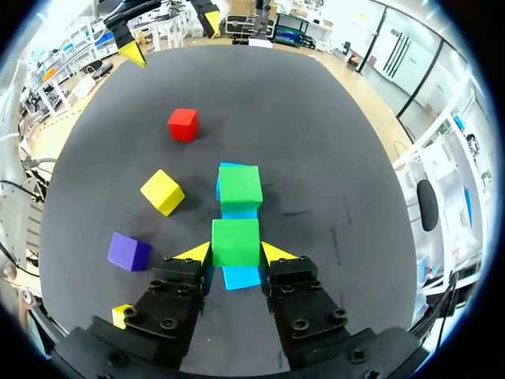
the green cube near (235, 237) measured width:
2.7 cm
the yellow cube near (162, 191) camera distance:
14.1 cm
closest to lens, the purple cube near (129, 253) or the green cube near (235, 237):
The green cube
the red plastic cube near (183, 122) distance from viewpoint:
18.2 cm
